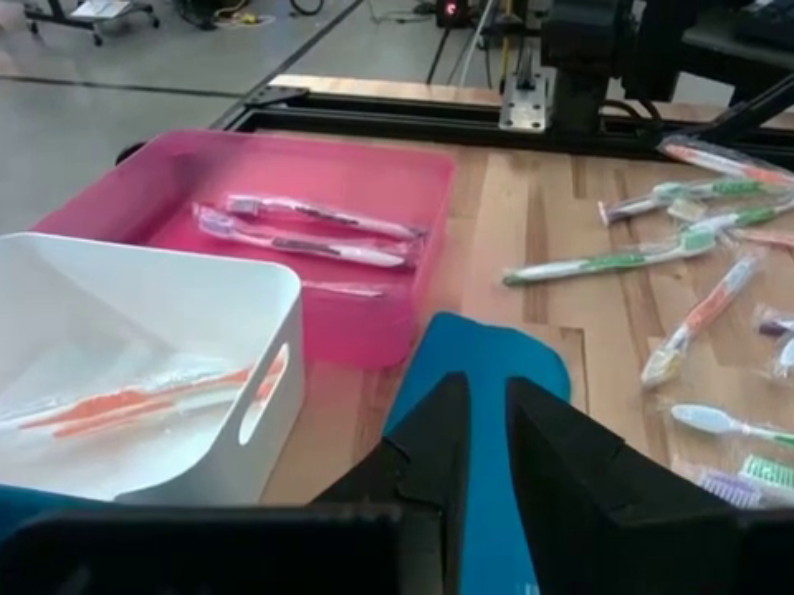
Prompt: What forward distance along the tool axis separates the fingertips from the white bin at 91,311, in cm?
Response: The white bin at 91,311: 21.9 cm.

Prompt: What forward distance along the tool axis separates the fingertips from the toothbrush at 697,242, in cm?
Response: The toothbrush at 697,242: 34.1 cm.

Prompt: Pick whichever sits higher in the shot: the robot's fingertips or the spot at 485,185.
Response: In the shot, the spot at 485,185 appears higher than the robot's fingertips.

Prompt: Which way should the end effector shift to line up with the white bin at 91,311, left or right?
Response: For the white bin at 91,311, it's left.

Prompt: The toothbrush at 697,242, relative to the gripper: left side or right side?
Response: My answer: right.

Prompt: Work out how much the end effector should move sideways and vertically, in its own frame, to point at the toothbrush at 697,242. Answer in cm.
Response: The gripper should go 20.4 cm to the right and 4.9 cm down.

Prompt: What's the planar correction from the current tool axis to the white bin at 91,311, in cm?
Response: To line the gripper up with the white bin at 91,311 in its own frame, it should move 23.3 cm to the left and 6.6 cm down.

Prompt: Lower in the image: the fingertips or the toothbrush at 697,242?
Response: The fingertips are lower in the image.

